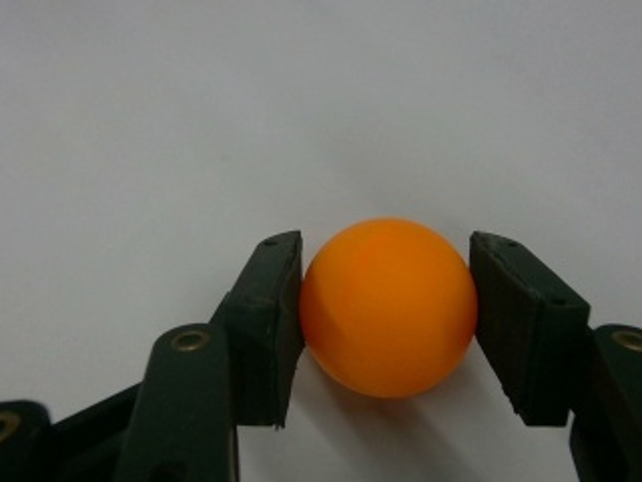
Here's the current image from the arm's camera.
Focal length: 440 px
Q1. What is the true 3D distance from the orange ball @ <388, 310> to pixel <626, 31> (mm)?
A1. 161

Q2. What is the true 3D distance from pixel <195, 79> to pixel <287, 450> (mm)?
A2. 119

Q3. What is the true 3D distance from pixel <324, 237> to pixel <542, 352> (mm)?
A3. 71

Q4. What is the true 3D distance from pixel <582, 173> to pixel <416, 452> (mm)?
A4. 99

Q5. Which is farther out, pixel <195, 79> or the orange ball @ <388, 310>?
A5. pixel <195, 79>

Q6. What's the depth to pixel <582, 173> (mm)?
A6. 134

Q7. What is the distance between the camera and pixel <287, 450> (mm)?
A7. 106

Q8. Give me the depth of pixel <324, 237>. Give it in mm.
A8. 127

